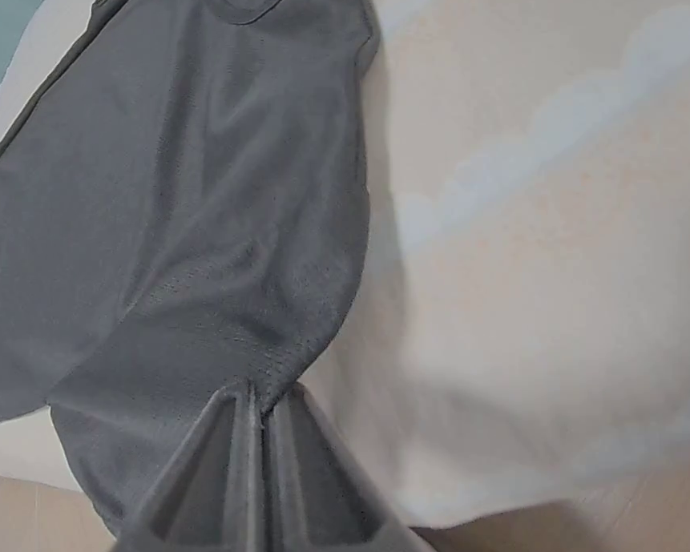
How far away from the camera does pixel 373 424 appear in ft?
0.355

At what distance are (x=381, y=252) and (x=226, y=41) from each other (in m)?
0.141

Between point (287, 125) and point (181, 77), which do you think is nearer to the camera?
point (287, 125)

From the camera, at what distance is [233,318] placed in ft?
0.406

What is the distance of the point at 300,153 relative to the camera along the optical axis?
12.9 cm

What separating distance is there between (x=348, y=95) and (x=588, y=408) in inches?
4.25

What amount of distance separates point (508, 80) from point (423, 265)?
0.056 m

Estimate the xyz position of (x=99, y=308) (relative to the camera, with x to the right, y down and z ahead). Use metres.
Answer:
(-0.118, 0.021, 0.184)

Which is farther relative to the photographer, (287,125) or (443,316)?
(287,125)

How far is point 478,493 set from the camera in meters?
0.099

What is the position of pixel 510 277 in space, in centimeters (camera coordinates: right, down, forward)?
(3.9, 0.1, 9.8)

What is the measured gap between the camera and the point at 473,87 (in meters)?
0.112

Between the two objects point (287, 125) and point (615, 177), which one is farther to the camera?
point (287, 125)

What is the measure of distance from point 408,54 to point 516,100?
43mm

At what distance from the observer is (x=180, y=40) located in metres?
0.196

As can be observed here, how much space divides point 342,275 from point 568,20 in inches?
3.75

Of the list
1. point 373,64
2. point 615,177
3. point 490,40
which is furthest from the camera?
point 373,64

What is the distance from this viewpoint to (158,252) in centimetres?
16.2

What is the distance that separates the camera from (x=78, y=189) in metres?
0.233

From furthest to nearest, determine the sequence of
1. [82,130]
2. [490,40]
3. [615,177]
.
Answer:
1. [82,130]
2. [490,40]
3. [615,177]

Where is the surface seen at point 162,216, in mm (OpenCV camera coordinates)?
(-78, -24, 166)

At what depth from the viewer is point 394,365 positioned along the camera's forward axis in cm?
10.8

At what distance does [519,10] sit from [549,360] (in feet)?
0.318
